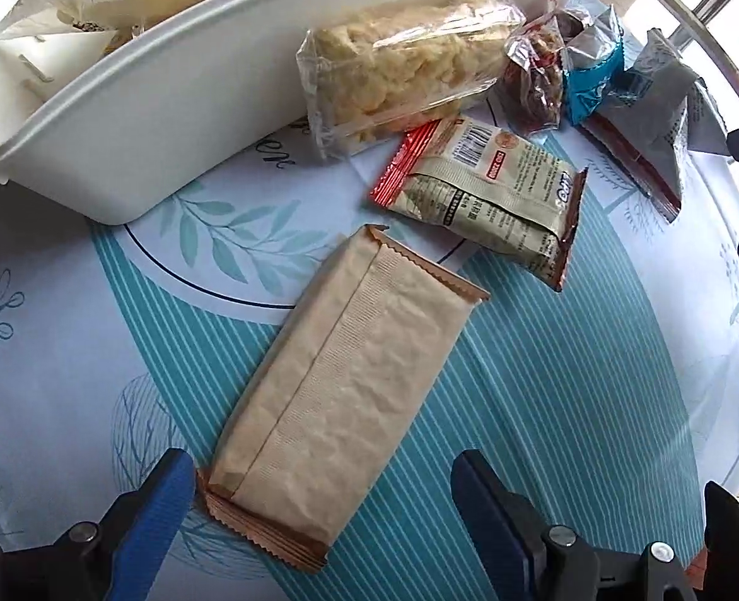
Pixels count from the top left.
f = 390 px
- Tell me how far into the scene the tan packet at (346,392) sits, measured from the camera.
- 13.2 centimeters.
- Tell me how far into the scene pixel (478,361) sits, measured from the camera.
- 15.4 centimeters.
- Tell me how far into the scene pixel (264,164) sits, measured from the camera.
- 15.9 centimeters.
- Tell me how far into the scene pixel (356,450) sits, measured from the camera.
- 13.0 centimeters.
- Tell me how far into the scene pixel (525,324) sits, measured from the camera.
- 16.0 centimeters.
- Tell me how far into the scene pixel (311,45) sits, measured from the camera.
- 10.9 centimeters.
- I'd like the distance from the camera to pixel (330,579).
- 12.9 centimeters.
